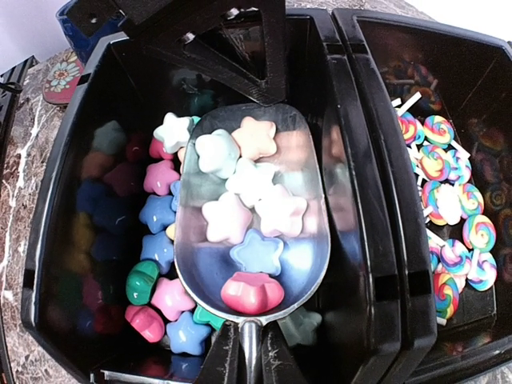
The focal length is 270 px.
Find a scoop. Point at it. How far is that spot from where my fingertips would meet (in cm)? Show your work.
Where the fingertips would meet: pixel (249, 331), depth ≈ 9.4 cm
Scoop: pixel (205, 266), depth ≈ 10.2 cm
Ahead = object depth − fingertip depth = 10.2 − 9.4 = 0.8 cm
Right of the fingertips ≈ -1.7 cm
Down from the fingertips ≈ -2.4 cm
Straight-line distance = √(ahead² + right² + down²) = √(0.8² + (-1.7)² + (-2.4)²) = 3.0 cm
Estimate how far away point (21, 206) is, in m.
0.19
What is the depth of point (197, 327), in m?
0.12
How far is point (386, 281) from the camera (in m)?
0.06
